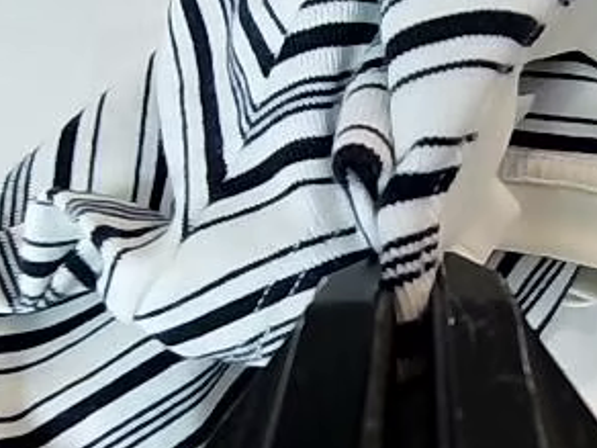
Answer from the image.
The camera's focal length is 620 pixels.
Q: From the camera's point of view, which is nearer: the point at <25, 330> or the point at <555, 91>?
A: point at <555, 91>
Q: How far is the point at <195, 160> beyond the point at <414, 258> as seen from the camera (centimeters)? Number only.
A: 6.4
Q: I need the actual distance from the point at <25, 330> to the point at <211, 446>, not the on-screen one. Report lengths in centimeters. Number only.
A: 9.3
